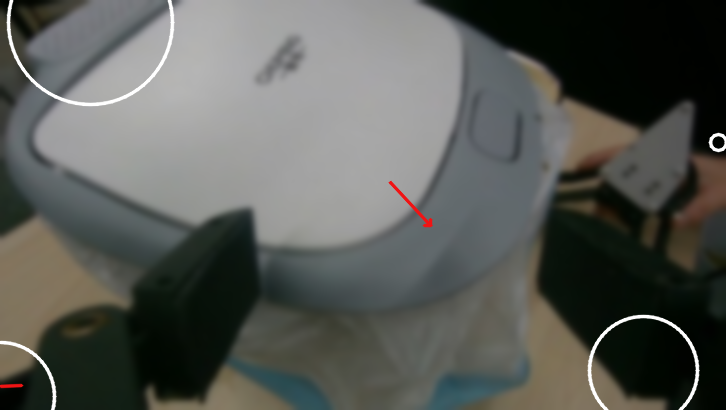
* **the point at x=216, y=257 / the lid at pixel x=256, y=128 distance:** 83 mm
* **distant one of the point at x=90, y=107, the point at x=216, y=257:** the point at x=90, y=107
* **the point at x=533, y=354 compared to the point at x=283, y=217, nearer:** the point at x=283, y=217
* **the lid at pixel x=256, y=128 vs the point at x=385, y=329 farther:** the lid at pixel x=256, y=128
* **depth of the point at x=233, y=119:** 147 mm
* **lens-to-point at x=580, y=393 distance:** 327 mm
